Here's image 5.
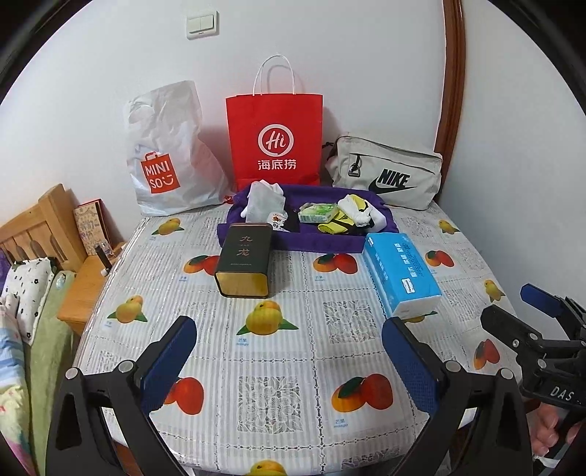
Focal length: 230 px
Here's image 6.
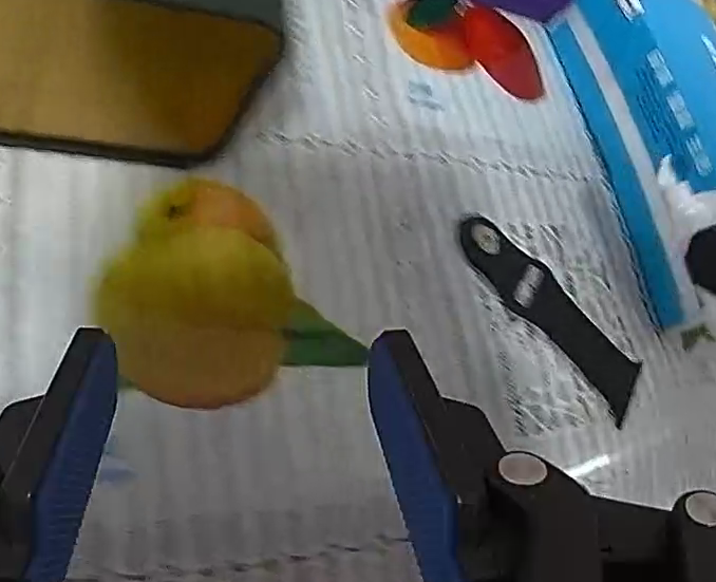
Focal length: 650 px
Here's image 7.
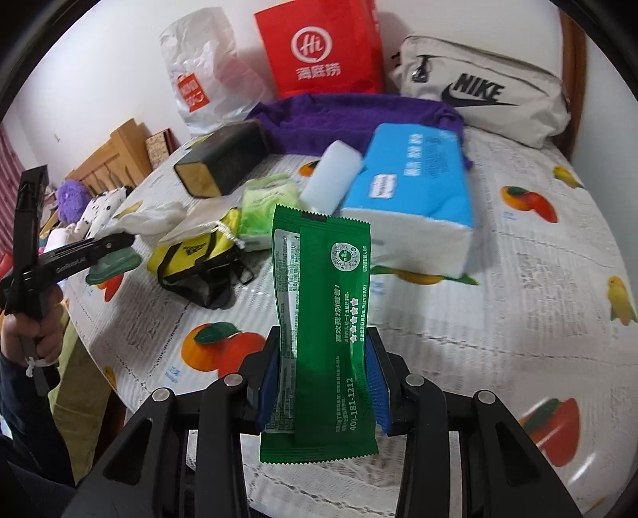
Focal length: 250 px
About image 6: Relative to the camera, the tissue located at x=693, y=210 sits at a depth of 17.9 cm.
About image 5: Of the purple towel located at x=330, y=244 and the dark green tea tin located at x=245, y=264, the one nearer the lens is the dark green tea tin.
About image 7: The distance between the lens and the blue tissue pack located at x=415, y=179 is 15.4 cm.
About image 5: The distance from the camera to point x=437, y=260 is 42.3 cm.
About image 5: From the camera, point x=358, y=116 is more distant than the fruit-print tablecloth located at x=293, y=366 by 30.7 cm.
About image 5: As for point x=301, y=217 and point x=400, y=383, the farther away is point x=301, y=217.
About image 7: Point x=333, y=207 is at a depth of 19.0 cm.
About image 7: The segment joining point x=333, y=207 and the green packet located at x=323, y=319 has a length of 11.3 cm.
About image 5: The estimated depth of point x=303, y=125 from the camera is 47.1 cm.
